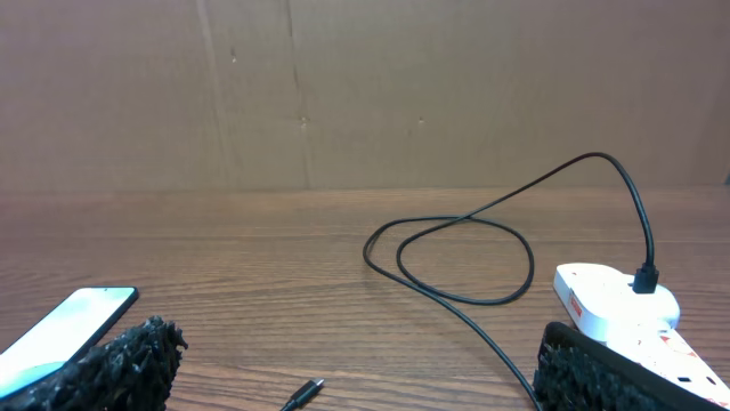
To bring the tool in line with the phone, nudge it left.
Projected onto the approach axis, the distance from the fingertips to the phone comes to 205 mm.
